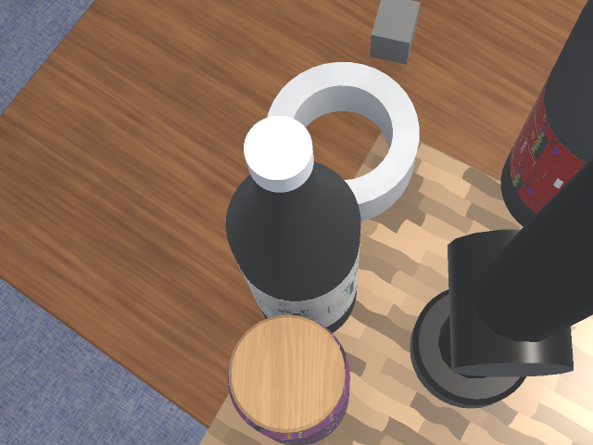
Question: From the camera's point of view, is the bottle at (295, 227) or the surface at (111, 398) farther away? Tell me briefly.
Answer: Looks like the surface at (111, 398).

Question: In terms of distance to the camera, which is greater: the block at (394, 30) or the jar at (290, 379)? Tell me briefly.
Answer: The block lies farther out.

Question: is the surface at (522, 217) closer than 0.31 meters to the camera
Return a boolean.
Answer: False

